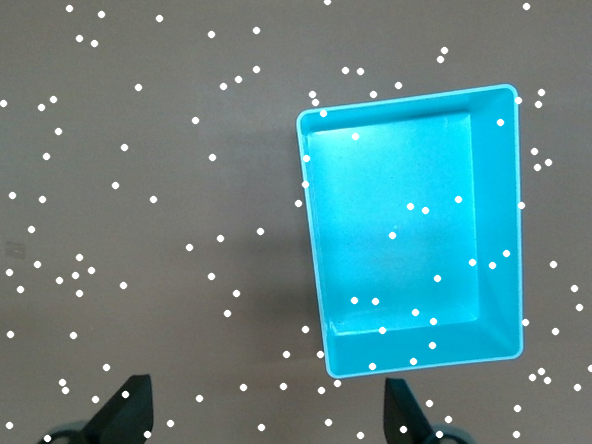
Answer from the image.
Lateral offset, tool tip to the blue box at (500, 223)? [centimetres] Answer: right: 26.4 centimetres
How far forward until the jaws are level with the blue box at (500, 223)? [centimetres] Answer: 32.8 centimetres
